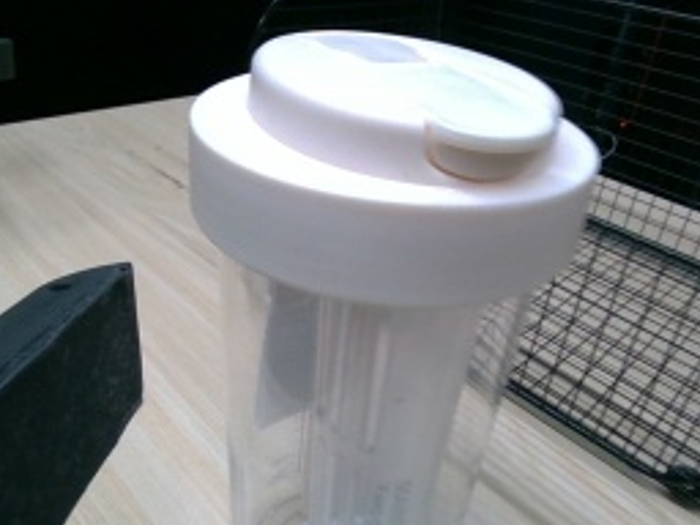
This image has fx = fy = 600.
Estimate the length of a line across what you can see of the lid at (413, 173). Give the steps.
Physical span ≈ 7.2 cm
Edges: (193, 137), (587, 202)
Span in the image = sqrt((587 - 193)^2 + (202 - 137)^2) = 399 px
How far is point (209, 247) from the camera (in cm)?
39.0
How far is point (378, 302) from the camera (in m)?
0.099
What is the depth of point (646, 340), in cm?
34.7
